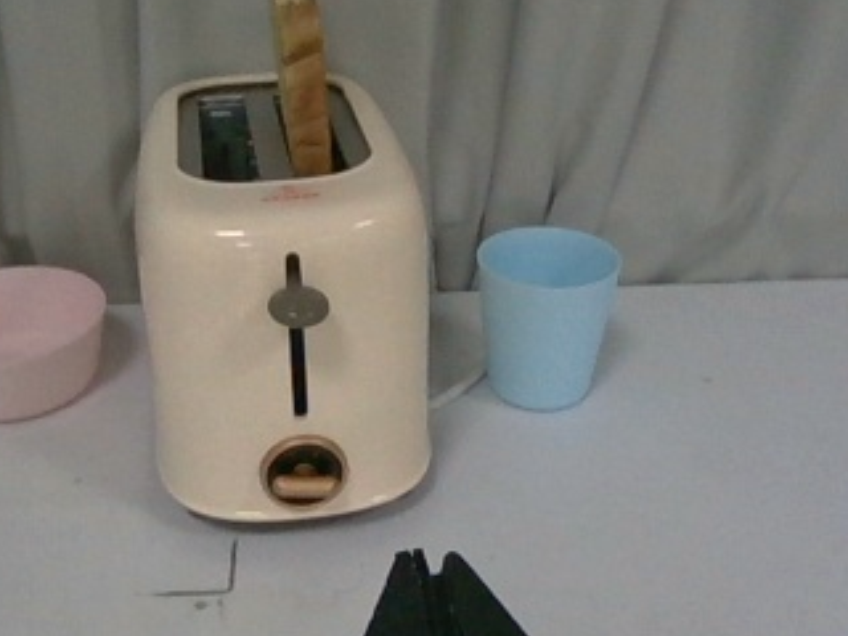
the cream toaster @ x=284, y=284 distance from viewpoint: 44 centimeters
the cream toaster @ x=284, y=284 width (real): 13 centimeters
